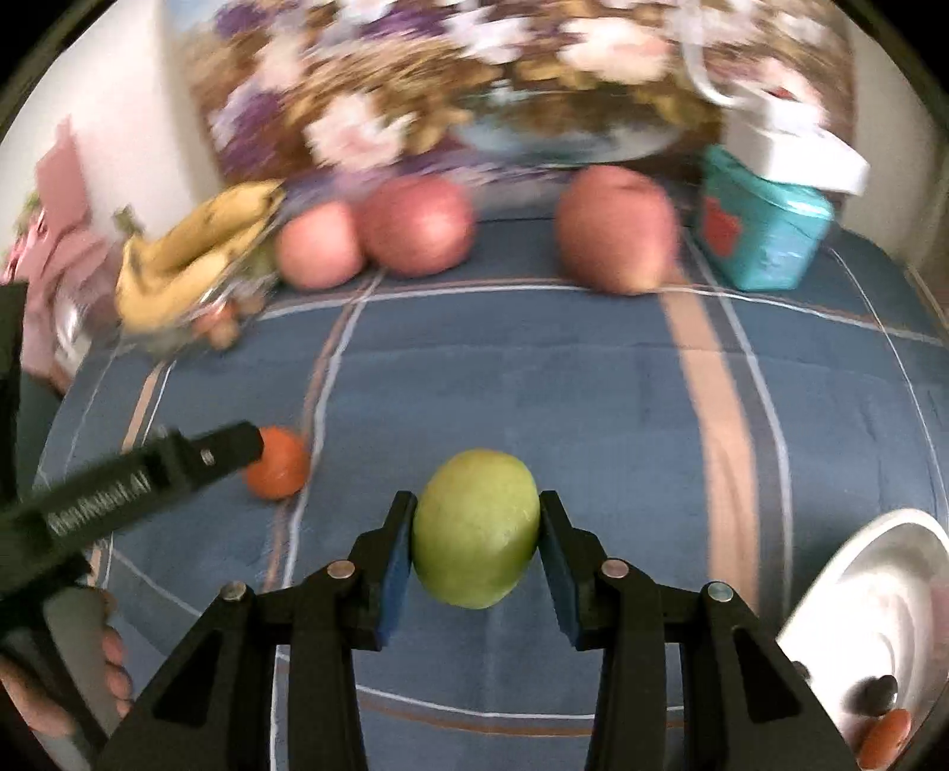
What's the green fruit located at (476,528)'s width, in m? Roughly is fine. 0.04 m.
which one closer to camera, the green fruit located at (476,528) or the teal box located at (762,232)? The green fruit.
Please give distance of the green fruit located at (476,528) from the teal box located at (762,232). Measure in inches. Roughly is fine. 9 in.
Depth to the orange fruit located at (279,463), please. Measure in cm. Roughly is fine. 15 cm.
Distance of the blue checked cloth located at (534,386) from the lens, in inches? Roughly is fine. 7 in.
